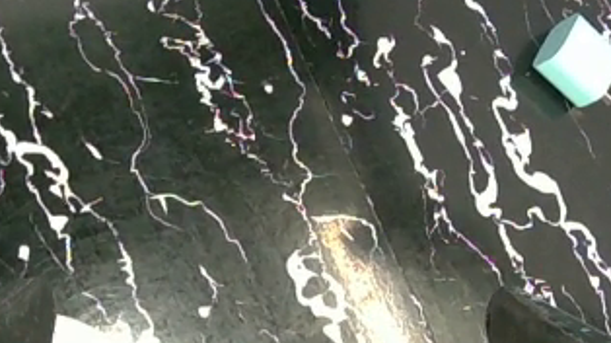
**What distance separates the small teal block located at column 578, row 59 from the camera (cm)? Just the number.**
47.4

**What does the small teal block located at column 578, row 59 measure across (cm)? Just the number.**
5.2

